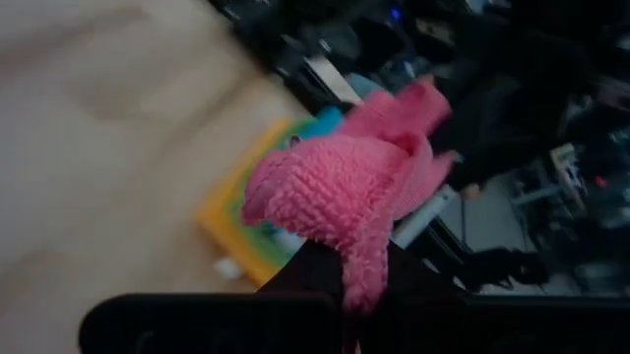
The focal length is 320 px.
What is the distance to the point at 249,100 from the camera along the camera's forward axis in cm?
43.2

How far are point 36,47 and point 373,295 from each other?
0.354 m

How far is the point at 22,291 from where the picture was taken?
0.675 feet

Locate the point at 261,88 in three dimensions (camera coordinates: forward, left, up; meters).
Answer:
(0.459, 0.081, 0.132)

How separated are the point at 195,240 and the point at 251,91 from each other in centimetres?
23.0

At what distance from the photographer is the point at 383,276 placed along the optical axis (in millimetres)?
67

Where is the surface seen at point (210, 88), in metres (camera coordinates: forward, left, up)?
(0.392, 0.133, 0.114)

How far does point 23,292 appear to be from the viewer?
0.675 feet

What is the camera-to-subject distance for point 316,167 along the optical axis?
0.306ft

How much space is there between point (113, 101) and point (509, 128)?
328 mm

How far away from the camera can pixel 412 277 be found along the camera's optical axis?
6.5cm

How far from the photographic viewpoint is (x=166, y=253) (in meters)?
0.278

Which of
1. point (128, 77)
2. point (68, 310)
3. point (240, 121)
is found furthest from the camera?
point (240, 121)

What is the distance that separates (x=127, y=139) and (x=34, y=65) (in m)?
0.089

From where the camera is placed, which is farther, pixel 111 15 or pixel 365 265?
pixel 111 15

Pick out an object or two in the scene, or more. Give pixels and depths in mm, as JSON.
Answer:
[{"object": "pink towel", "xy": [359, 258], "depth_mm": 79}]

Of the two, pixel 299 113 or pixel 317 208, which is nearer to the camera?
pixel 317 208

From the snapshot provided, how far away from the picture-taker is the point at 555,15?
0.547 feet
